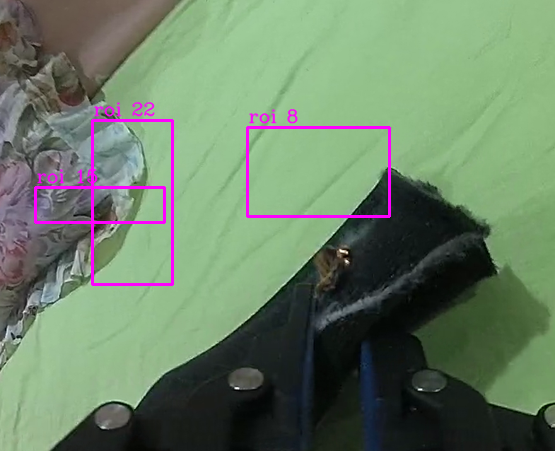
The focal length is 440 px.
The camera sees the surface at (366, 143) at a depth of 0.193m.
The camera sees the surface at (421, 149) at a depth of 0.169m.
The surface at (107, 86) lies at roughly 0.415m from the camera.
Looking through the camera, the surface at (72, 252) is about 0.410m away.
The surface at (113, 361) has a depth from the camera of 0.308m.
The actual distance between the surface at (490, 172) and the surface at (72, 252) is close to 0.395m.
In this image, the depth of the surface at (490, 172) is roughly 0.143m.
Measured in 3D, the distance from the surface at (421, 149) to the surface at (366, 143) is 0.030m.
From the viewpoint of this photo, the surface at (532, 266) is 0.121m away.
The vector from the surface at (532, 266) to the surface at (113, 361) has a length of 0.294m.
